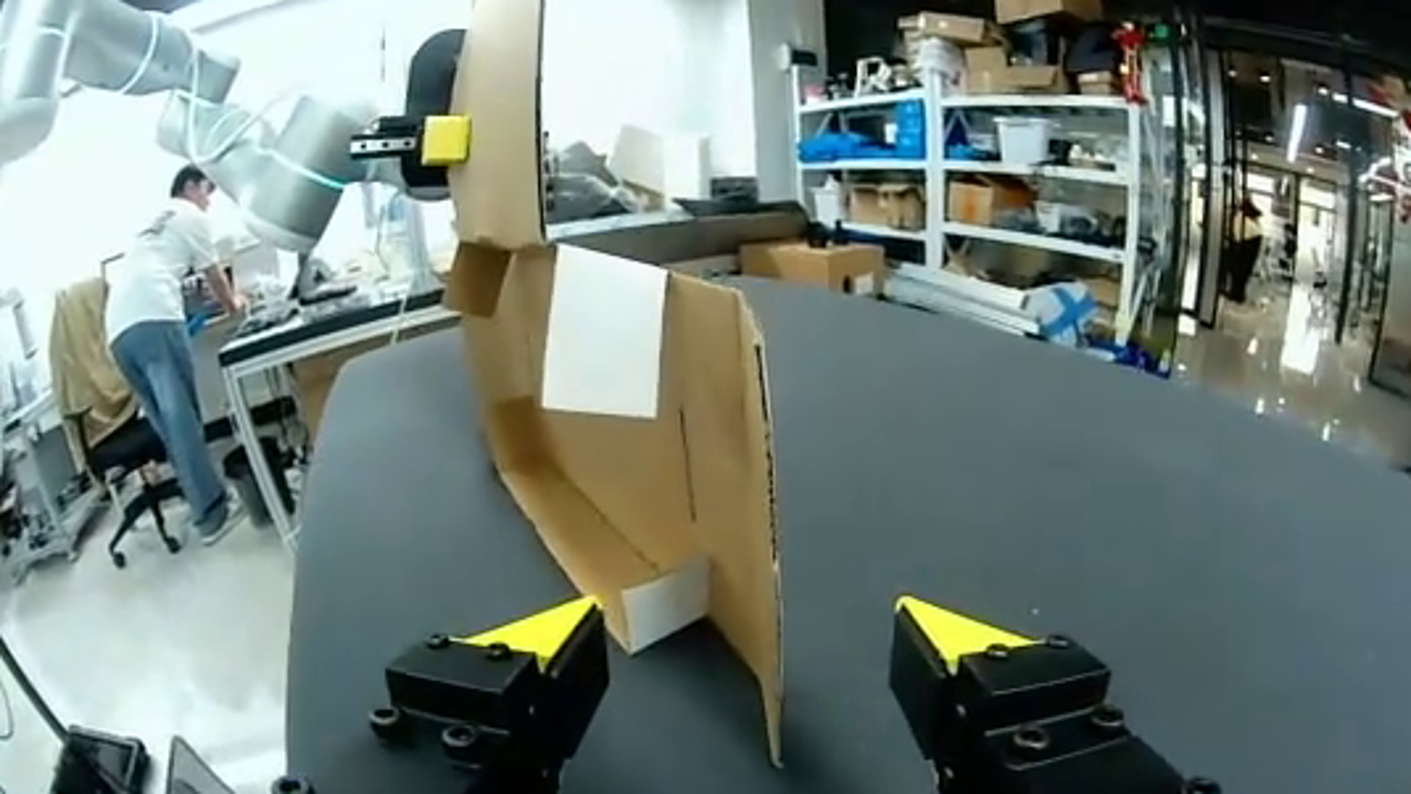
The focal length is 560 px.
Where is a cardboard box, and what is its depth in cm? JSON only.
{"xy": [850, 270], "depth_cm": 224.7}
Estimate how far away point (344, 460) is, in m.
0.356
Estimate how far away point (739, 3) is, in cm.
325.9
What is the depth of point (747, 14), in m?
3.255
